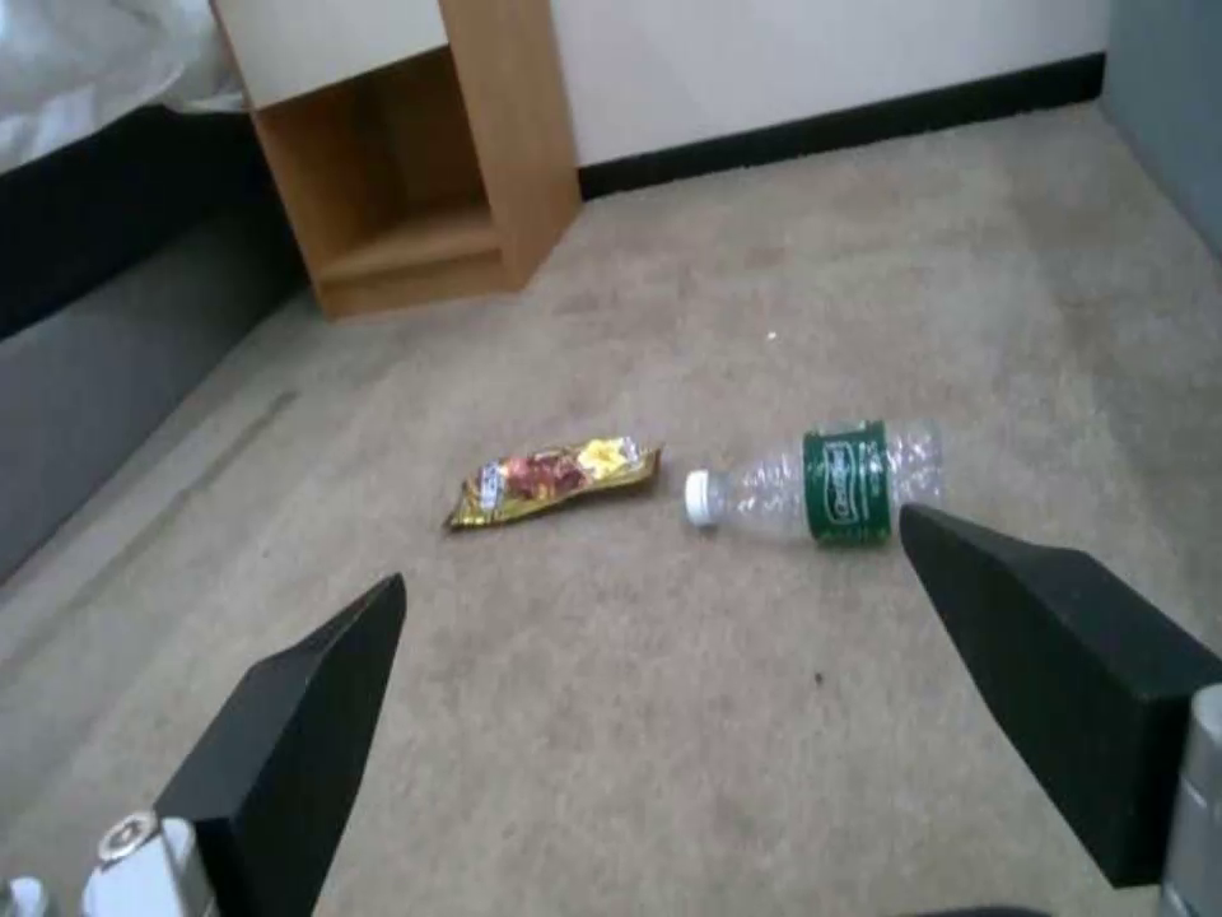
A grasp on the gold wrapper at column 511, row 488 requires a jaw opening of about 5 cm.
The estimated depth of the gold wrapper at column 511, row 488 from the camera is 58 cm.
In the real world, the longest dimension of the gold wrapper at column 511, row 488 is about 19 cm.
